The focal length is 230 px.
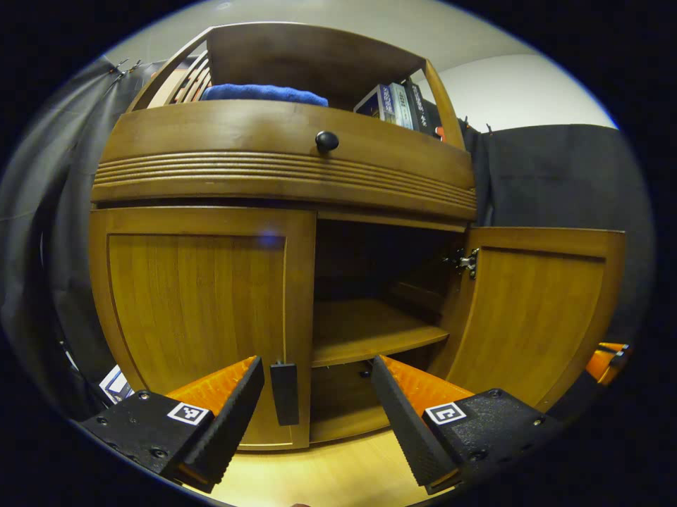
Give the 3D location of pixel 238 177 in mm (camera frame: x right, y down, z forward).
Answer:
(-95, -84, 190)

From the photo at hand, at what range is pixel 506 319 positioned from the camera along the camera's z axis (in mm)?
236

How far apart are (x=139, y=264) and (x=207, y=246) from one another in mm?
83

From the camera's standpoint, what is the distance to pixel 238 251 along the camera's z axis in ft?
0.67

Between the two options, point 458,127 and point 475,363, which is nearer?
point 475,363

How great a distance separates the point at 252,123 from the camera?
0.619ft

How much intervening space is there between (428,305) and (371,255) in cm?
22.8

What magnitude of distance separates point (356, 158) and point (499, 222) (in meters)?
0.90

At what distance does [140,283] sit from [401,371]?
0.835ft

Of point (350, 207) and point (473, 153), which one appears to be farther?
point (473, 153)

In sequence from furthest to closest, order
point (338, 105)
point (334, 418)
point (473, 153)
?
point (473, 153) > point (338, 105) > point (334, 418)

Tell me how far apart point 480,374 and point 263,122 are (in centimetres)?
49.3

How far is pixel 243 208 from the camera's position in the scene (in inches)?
7.78

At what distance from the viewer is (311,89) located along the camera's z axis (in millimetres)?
535

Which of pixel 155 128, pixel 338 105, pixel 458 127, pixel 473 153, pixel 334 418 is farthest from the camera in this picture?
pixel 473 153

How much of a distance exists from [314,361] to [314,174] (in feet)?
0.85

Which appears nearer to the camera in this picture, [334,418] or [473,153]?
[334,418]

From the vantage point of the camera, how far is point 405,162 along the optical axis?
0.25m

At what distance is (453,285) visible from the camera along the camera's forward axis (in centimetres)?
35.0

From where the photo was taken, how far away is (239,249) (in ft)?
0.68

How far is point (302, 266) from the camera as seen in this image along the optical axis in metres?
0.23

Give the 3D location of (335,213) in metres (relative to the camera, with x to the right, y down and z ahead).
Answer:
(-0.003, -0.049, 0.236)

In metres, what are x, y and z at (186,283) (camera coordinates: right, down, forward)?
(-0.153, 0.035, 0.189)
